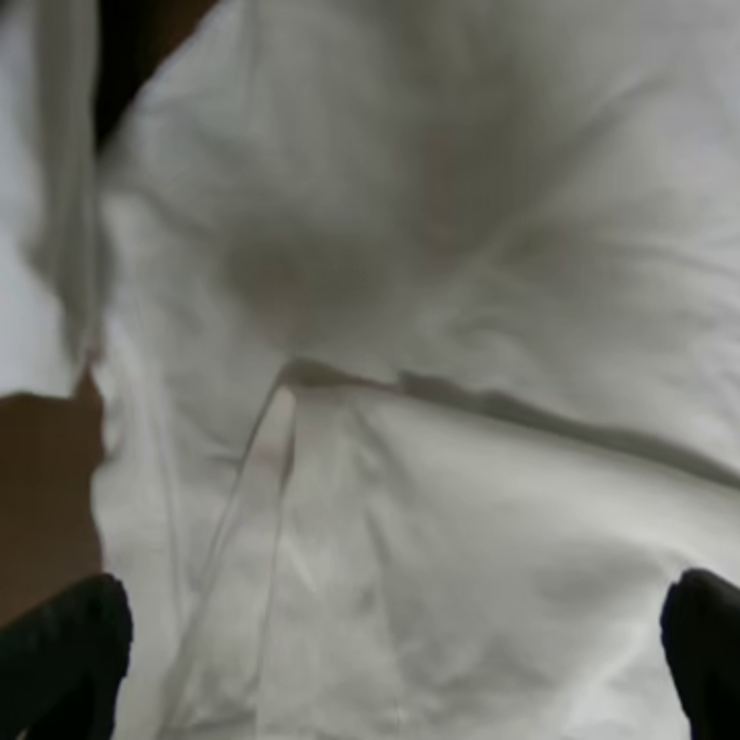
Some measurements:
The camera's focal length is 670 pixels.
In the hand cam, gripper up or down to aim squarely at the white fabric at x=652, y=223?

up

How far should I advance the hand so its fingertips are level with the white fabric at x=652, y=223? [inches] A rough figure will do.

5

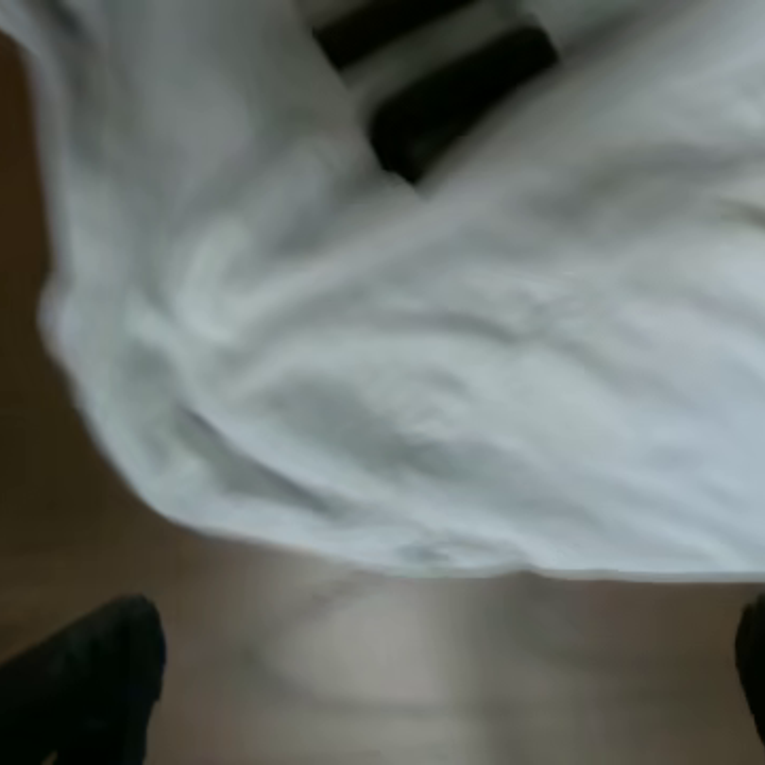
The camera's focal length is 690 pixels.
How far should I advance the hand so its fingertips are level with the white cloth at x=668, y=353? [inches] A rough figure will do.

6

